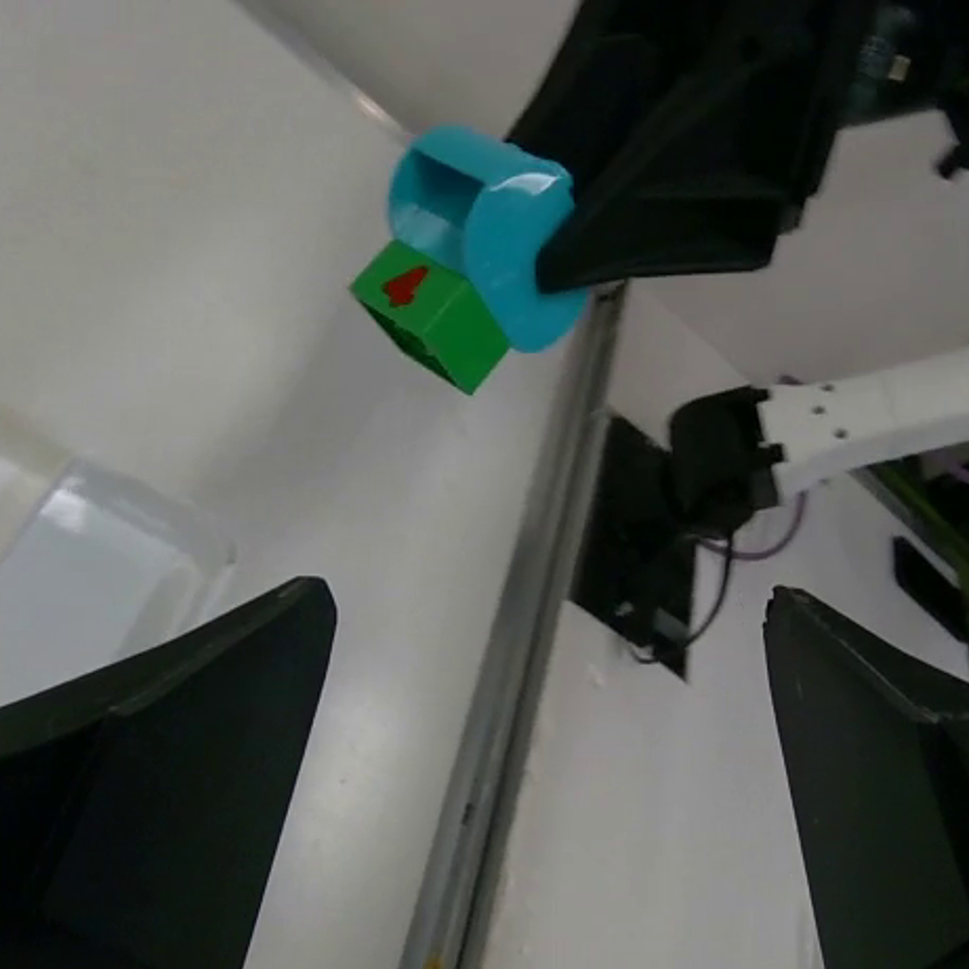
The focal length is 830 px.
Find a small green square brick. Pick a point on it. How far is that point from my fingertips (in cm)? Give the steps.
Where the fingertips would meet: pixel (540, 604), depth ≈ 14.9 cm
Small green square brick: pixel (427, 305), depth ≈ 21.4 cm
Forward = object depth - fingertip depth = 21.4 - 14.9 = 6.5 cm
Right of the fingertips ≈ -3.2 cm
Down from the fingertips ≈ -7.0 cm
Distance = sqrt(forward^2 + right^2 + down^2) = sqrt(6.5^2 + (-3.2)^2 + (-7.0)^2) = 10.1 cm
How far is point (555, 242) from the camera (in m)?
0.227
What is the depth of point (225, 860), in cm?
10.8
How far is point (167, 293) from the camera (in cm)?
47.4
